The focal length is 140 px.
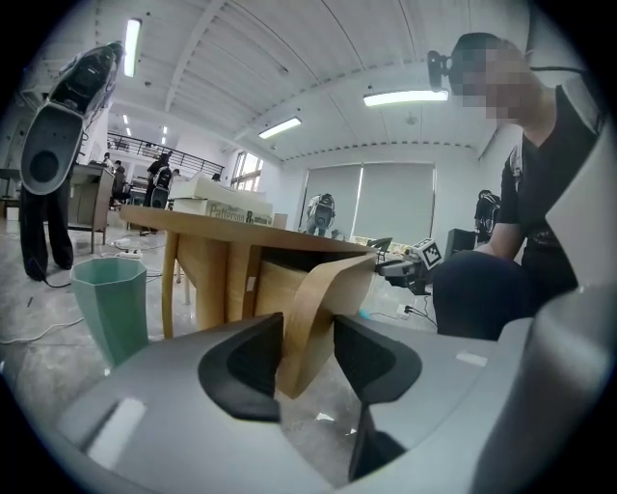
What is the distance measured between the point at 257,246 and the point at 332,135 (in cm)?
393.7

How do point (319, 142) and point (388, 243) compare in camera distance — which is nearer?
point (388, 243)

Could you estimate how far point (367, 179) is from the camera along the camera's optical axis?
3.399m

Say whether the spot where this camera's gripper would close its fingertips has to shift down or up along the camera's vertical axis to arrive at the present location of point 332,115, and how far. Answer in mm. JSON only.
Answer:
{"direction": "up", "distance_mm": 2641}

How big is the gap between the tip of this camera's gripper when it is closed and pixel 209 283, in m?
0.124

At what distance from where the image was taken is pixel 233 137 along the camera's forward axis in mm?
3194

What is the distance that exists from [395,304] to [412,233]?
246.7 centimetres

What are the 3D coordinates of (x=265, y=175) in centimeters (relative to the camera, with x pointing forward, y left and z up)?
(525.7, 165.1, 271.9)

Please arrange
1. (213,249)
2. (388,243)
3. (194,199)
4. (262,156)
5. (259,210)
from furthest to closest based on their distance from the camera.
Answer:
1. (262,156)
2. (388,243)
3. (259,210)
4. (194,199)
5. (213,249)

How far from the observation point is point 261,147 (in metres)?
3.951

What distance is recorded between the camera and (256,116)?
8.388 feet

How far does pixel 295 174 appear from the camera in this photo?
448.2cm

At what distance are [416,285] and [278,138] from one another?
4.447m

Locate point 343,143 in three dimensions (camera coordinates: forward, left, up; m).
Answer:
(3.230, -0.912, 2.592)

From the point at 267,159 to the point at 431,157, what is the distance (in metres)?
4.591

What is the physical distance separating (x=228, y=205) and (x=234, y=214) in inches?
1.23

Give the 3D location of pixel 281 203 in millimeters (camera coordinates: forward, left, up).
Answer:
(4788, 911, 1411)

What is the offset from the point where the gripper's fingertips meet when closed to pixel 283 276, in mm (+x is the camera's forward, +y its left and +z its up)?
(29, 31, 22)

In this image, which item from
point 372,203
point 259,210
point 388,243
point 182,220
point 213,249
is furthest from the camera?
point 372,203

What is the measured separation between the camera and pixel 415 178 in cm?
277.0

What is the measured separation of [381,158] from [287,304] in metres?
4.063

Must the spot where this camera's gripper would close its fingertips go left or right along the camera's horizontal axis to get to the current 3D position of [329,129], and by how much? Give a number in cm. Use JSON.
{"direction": "right", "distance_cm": 47.9}

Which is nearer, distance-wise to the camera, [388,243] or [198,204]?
[198,204]

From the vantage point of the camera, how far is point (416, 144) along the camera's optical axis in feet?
8.094

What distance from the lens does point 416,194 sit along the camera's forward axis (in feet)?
9.104

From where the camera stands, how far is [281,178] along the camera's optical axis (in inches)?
188.85

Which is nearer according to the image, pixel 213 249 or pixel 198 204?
pixel 213 249
